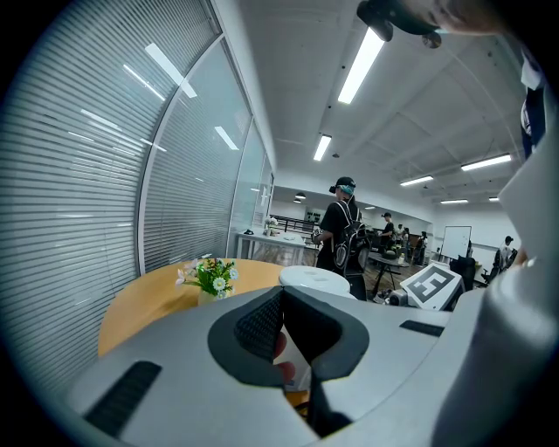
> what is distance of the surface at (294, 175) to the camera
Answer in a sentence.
The surface at (294, 175) has a depth from the camera of 4.250 m.
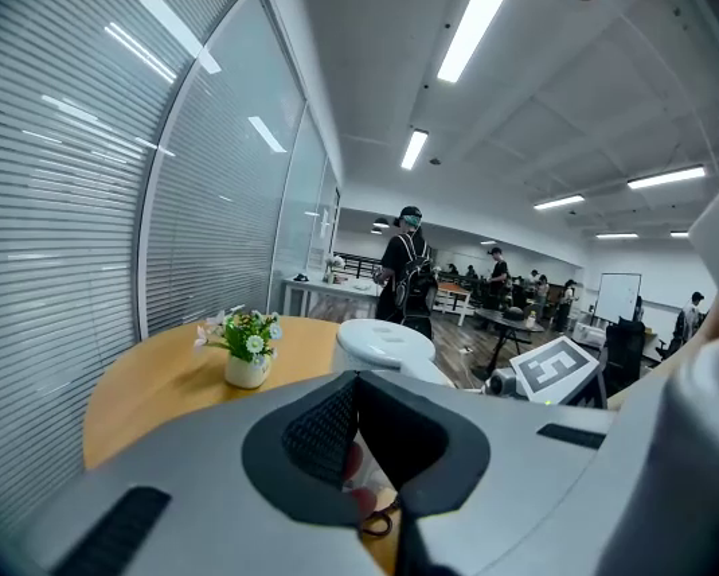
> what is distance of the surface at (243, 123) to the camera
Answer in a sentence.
The surface at (243, 123) has a depth from the camera of 0.721 m.
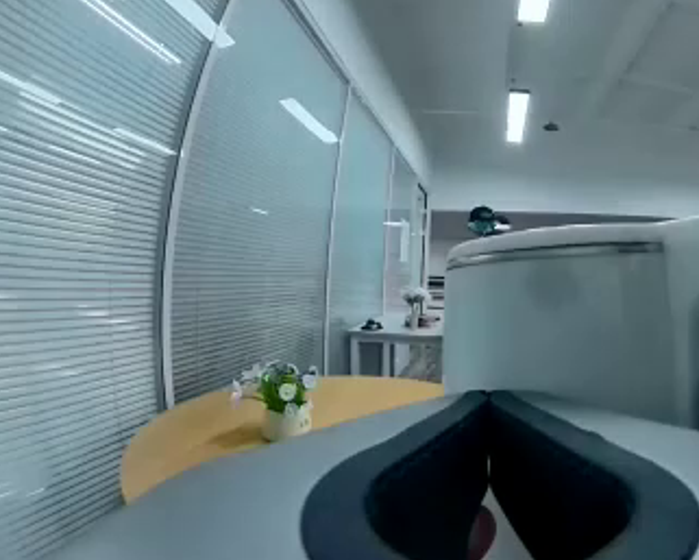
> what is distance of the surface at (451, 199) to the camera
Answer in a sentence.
The surface at (451, 199) has a depth from the camera of 4.486 m.
